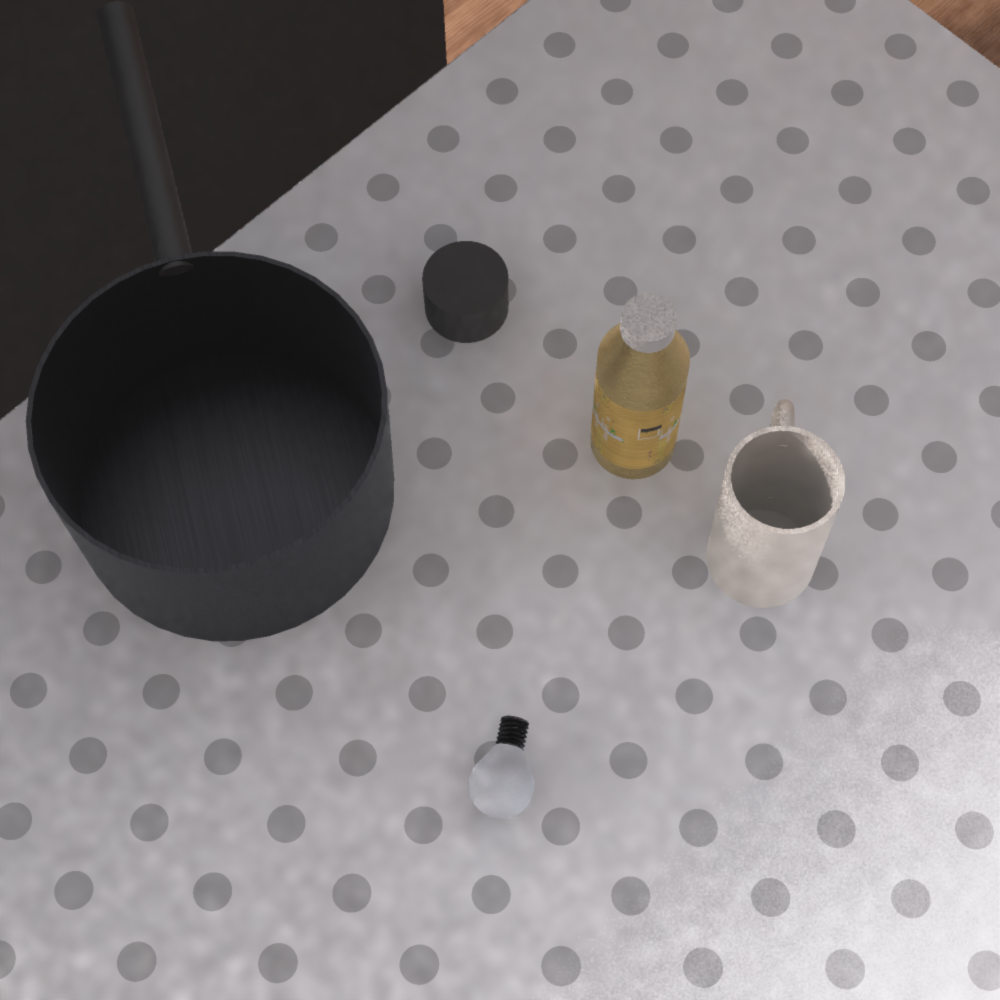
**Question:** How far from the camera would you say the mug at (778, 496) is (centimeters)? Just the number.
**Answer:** 109.8

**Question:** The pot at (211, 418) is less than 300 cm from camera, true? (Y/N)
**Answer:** Y

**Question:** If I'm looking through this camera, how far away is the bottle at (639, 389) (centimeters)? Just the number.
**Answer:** 103.1

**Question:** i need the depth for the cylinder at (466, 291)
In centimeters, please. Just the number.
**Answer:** 114.7

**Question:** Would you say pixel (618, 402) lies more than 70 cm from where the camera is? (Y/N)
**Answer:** Y

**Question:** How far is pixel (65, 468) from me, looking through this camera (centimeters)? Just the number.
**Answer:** 109.3

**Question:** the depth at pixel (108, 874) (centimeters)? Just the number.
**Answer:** 103.6

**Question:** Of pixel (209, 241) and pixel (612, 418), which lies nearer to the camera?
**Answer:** pixel (612, 418)

